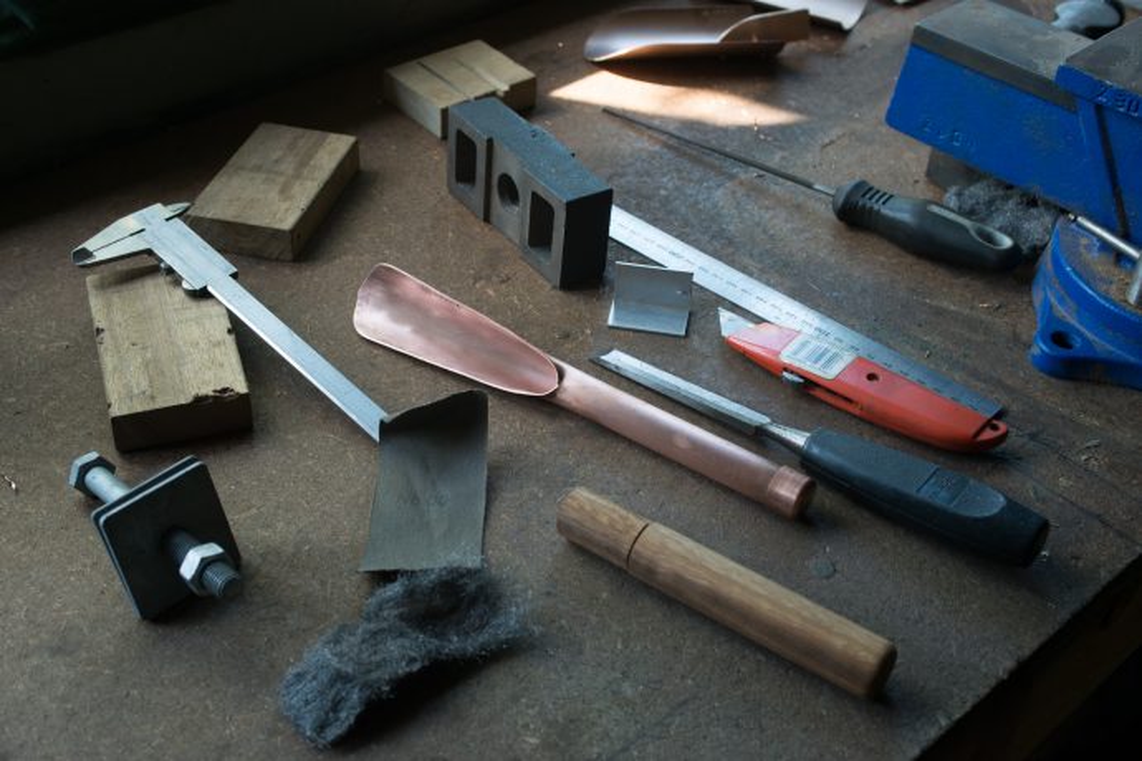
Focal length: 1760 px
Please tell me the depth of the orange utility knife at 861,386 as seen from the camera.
Close to 82.6cm.
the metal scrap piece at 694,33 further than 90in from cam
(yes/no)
No
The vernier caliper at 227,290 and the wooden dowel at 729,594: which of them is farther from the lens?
That's the vernier caliper.
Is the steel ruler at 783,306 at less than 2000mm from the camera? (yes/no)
Yes
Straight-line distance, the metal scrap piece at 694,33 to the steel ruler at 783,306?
approx 28.7cm
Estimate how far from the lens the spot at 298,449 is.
Looks like 80.6cm.
